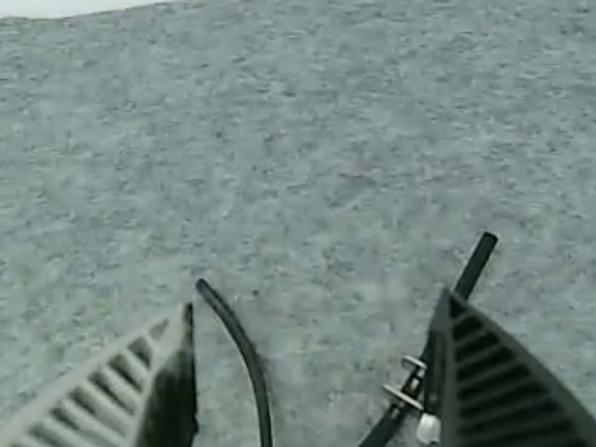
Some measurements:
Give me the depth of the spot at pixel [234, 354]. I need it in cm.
27.7 centimeters.
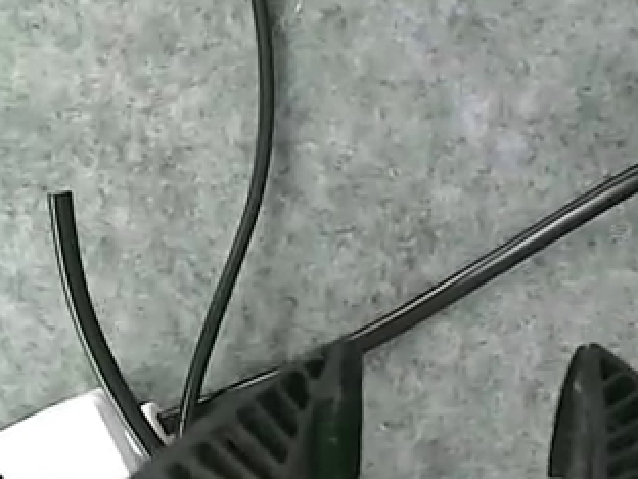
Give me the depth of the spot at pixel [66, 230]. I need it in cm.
20.7 centimeters.
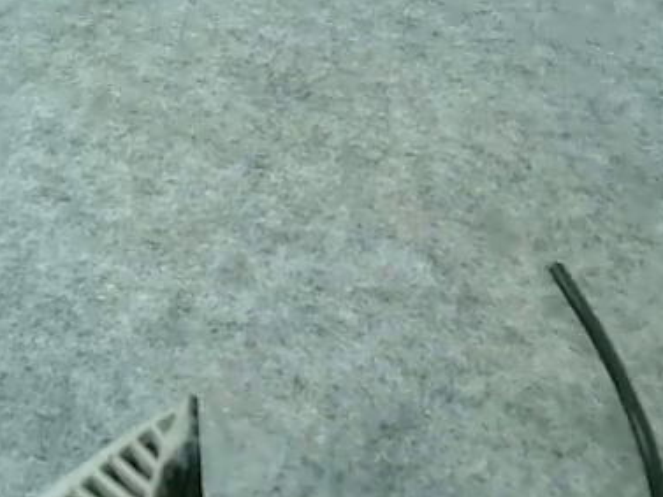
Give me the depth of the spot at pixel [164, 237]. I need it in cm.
24.2 centimeters.
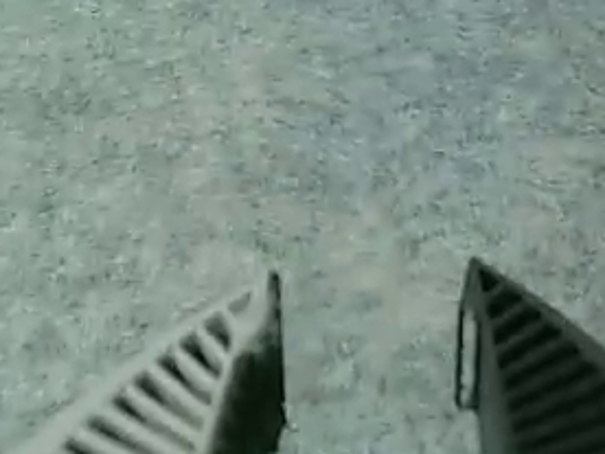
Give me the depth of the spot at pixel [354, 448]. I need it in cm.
23.5 centimeters.
